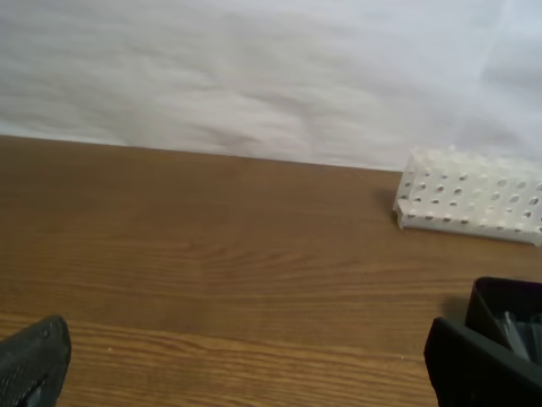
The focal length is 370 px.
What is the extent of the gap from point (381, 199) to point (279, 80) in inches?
9.25

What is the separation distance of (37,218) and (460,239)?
1.702 ft

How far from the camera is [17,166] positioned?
52.1 centimetres

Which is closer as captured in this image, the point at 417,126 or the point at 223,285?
the point at 223,285

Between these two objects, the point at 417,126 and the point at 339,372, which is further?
the point at 417,126

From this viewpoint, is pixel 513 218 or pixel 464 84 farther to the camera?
pixel 464 84

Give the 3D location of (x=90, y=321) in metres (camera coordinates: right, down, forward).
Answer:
(-0.153, 0.101, 0.300)

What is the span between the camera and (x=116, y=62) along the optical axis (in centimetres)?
54.4

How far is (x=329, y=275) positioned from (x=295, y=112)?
29.9 centimetres

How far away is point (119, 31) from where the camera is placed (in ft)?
1.709

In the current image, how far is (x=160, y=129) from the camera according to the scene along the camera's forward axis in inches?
23.57

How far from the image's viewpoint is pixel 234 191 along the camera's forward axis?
523mm

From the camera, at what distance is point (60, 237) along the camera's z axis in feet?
1.281

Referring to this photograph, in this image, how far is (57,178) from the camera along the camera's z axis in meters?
0.506

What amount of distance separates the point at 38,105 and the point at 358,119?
1.718 feet

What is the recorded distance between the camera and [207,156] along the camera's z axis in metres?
0.625

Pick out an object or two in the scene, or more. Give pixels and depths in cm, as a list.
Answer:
- rack (480, 195): 46.1 cm
- pale wall (229, 68): 55.3 cm

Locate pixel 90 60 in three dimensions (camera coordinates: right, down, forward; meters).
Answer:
(-0.276, -0.219, 0.541)
